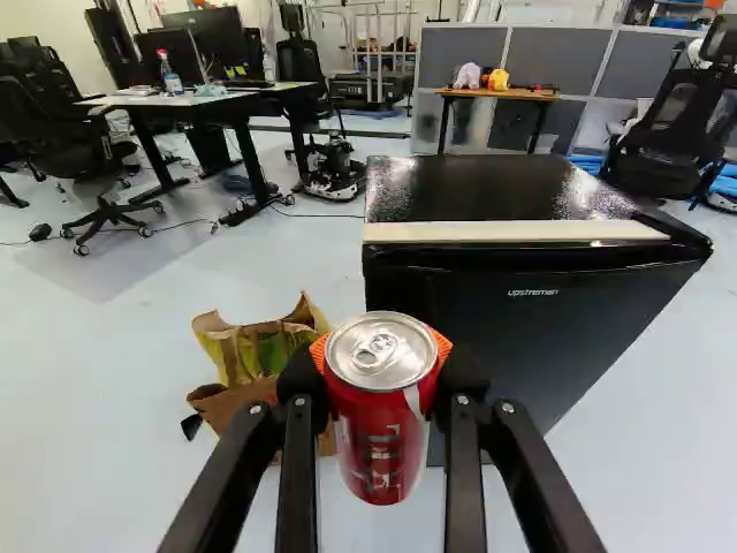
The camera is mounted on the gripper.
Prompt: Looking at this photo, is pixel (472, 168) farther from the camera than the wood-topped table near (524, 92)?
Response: no

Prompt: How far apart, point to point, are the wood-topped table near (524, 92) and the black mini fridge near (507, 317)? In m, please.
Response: around 2.81m

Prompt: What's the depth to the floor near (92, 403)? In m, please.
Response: around 1.01m

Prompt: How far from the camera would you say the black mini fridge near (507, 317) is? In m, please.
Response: around 0.42m

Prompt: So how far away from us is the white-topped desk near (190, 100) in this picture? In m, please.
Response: around 1.41m

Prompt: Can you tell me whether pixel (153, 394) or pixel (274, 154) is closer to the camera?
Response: pixel (153, 394)

